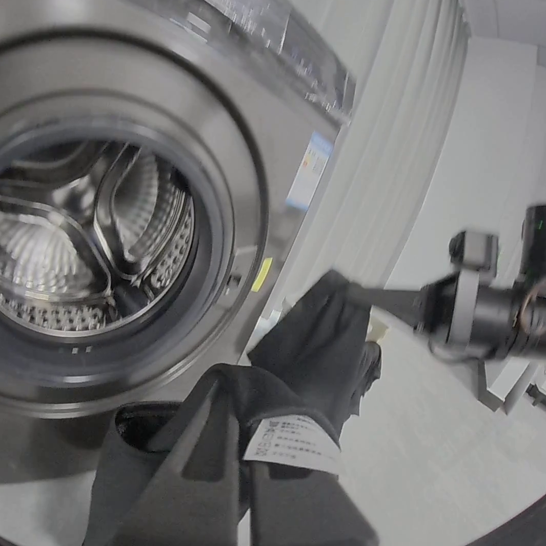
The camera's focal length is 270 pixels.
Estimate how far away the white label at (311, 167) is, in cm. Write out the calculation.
Actual size: about 12.1 cm
Opposite edges: (295, 207), (324, 138)
Size in pixels = sqrt((324 - 295)^2 + (207 - 138)^2) = 75 px
Distance from the camera = focal length * actual size / size in pixels = 270 * 12.1 / 75 = 43.6 cm
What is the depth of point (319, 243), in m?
1.302
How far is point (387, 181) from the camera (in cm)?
149.6
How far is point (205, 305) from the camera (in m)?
0.396
